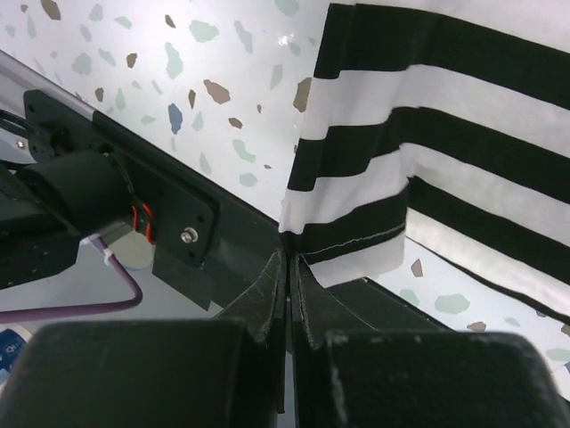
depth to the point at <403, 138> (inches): 7.5
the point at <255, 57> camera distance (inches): 8.1
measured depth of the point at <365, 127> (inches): 7.4
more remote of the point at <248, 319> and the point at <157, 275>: point at <157, 275>
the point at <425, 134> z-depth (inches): 7.3
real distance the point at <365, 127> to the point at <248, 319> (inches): 5.5
